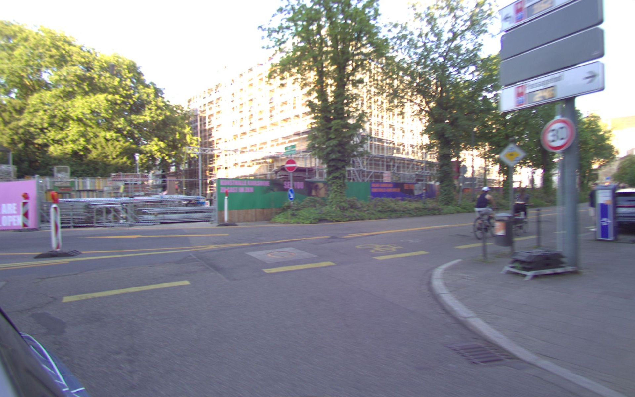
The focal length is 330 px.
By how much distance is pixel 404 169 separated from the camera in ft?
156

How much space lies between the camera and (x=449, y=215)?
1969cm

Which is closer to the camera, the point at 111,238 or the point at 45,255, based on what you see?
the point at 45,255

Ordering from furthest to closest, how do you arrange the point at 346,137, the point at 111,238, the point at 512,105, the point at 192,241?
the point at 346,137
the point at 111,238
the point at 192,241
the point at 512,105

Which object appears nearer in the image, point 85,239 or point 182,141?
point 85,239

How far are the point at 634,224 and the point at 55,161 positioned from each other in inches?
1691

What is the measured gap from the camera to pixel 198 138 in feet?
174

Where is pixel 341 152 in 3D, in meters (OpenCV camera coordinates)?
(1.40, -2.10, 15.98)

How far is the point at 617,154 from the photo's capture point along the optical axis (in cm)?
4647

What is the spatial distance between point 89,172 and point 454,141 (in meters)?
36.2

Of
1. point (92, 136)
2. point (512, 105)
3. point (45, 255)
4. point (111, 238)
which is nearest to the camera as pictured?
point (512, 105)

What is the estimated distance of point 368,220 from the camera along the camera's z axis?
16.2m

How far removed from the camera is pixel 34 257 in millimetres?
7496

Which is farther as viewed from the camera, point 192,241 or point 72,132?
point 72,132

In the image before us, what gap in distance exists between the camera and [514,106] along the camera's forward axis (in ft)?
22.5

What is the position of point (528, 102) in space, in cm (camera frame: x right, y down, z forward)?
(434, -185, 664)

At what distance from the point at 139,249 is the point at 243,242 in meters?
2.68

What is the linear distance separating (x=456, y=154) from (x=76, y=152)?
119 ft

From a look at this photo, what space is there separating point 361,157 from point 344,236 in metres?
6.08

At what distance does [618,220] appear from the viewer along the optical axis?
11476 millimetres

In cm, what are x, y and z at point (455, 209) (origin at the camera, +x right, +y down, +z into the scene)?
(891, 73, 2057)

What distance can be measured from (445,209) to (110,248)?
699 inches

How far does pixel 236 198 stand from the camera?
15509 millimetres
